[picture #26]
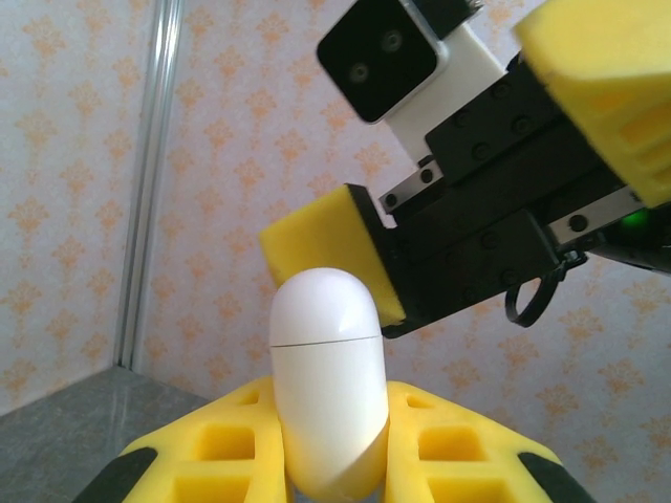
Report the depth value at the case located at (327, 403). around 6.8 cm
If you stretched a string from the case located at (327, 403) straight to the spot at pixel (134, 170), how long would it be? around 79.1 cm
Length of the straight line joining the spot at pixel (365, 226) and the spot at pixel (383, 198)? around 4.1 cm
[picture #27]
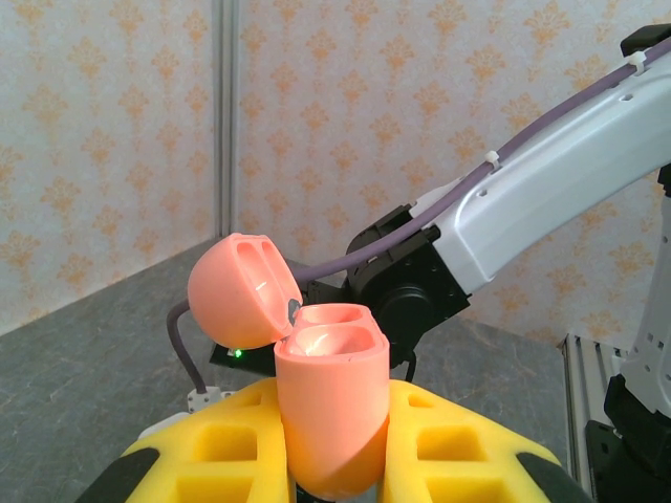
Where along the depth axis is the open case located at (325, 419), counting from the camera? around 6.7 cm
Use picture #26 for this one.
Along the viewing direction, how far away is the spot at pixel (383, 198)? around 18.5 cm
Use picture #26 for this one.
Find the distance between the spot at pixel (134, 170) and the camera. around 75.1 cm
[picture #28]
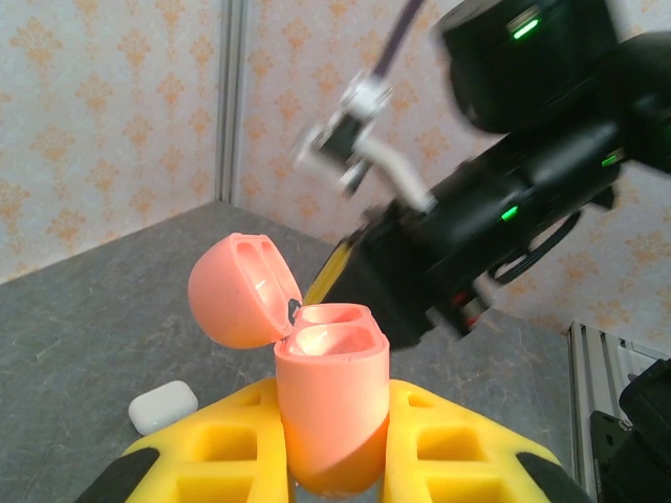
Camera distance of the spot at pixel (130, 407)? around 38.9 cm
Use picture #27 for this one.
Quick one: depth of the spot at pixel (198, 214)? around 88.0 cm
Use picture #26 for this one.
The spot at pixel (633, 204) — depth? around 12.7 cm
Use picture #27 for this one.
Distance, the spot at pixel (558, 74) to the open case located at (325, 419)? around 68.2 cm
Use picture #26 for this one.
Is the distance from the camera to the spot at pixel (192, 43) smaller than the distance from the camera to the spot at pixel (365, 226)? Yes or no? no
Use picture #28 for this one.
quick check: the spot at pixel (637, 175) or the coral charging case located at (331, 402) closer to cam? the coral charging case located at (331, 402)
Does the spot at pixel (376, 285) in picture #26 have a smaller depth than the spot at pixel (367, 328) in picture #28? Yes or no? no
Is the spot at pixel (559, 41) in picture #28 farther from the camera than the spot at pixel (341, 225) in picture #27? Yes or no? no
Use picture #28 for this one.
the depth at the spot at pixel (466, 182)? around 21.5 cm
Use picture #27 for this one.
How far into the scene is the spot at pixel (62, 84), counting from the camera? around 56.1 cm
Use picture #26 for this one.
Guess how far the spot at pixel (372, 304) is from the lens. around 7.8 cm
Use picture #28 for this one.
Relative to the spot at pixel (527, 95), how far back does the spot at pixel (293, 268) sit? around 49.6 cm
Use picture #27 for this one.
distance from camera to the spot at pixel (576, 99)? around 25.4 cm
